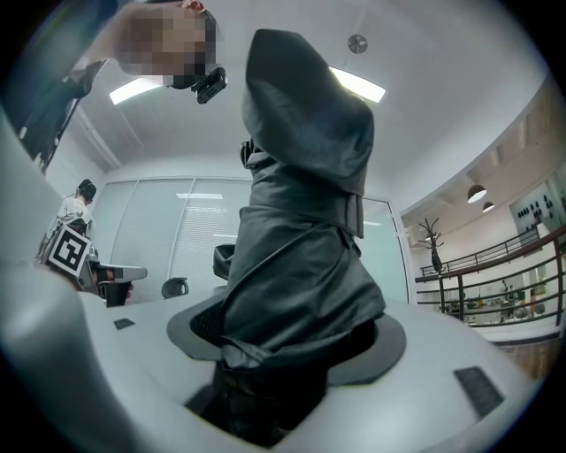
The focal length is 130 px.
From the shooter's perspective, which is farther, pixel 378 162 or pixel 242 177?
pixel 378 162

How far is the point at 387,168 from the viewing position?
2047mm

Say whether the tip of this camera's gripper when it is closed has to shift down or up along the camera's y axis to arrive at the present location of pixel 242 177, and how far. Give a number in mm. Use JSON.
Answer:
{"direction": "up", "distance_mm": 637}

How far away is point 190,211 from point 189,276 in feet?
2.394

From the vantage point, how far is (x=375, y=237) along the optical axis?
163.0 centimetres

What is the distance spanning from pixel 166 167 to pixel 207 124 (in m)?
1.019

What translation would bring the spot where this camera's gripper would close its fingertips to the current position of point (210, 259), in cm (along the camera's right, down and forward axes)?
(-73.6, 31.3, 110.7)

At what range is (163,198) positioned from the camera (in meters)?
1.367

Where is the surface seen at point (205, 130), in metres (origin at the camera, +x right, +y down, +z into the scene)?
(-1.383, -1.623, 1.875)

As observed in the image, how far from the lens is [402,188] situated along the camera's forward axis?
5.791 feet

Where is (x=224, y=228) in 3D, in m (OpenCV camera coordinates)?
(-0.642, 0.061, 1.355)

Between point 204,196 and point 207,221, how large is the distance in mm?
338

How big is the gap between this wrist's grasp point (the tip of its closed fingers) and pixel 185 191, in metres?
1.887

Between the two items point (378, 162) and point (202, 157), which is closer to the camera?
point (202, 157)

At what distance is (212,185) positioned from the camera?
1538 mm

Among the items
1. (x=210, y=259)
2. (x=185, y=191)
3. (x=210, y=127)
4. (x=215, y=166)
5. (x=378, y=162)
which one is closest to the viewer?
(x=210, y=259)

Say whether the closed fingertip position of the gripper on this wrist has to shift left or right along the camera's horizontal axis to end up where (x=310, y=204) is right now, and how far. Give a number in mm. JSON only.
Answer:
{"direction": "right", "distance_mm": 27}

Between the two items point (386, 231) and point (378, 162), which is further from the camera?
point (378, 162)

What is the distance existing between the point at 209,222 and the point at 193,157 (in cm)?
117.0

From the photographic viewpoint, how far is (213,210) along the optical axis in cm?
141.6

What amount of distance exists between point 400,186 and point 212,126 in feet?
11.081

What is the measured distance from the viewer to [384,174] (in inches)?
84.14

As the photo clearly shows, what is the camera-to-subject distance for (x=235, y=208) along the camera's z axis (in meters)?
1.464

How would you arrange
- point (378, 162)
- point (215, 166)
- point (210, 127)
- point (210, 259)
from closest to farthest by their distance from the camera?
point (210, 259) < point (215, 166) < point (210, 127) < point (378, 162)

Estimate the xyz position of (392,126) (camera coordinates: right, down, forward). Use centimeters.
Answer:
(190.0, -171.2, 166.6)

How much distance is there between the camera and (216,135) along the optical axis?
6.118ft

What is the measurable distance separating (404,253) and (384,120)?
219.9 cm
